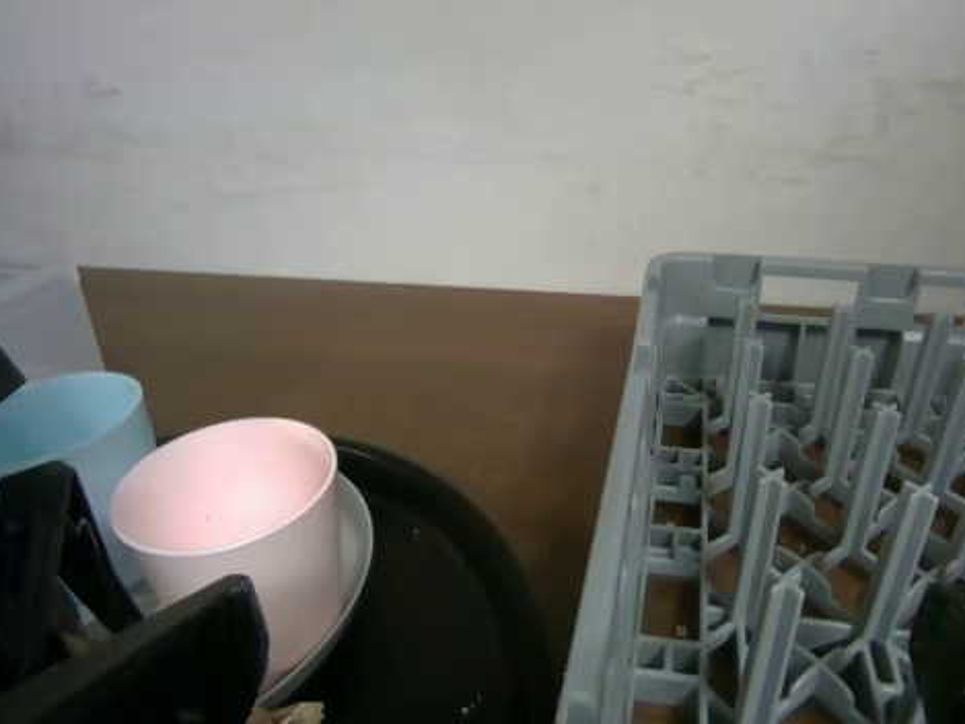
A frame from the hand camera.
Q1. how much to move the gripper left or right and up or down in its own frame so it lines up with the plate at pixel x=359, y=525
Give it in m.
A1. 0.105 m to the left, then 0.127 m down

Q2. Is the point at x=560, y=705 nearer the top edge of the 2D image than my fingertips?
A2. no

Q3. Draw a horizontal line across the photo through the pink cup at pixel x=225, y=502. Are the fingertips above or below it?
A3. below

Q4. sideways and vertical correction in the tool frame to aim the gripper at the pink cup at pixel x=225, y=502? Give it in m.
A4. 0.147 m to the left, then 0.093 m down

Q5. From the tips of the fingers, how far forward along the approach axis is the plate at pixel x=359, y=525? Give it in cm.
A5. about 18.4 cm

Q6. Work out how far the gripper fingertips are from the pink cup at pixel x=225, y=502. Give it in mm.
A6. about 233 mm

